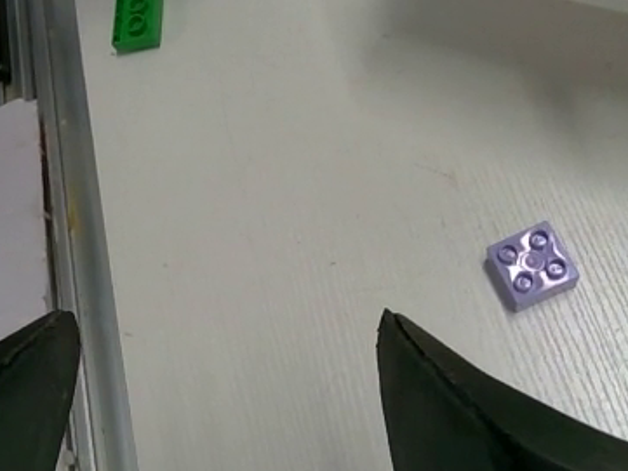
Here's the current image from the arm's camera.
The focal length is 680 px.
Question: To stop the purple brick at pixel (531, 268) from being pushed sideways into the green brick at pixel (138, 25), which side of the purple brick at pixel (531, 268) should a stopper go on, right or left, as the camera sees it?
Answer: Left.

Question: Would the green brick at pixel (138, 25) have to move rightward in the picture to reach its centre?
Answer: Yes.

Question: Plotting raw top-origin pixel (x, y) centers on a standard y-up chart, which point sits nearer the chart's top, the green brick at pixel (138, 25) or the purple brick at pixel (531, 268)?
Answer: The purple brick.

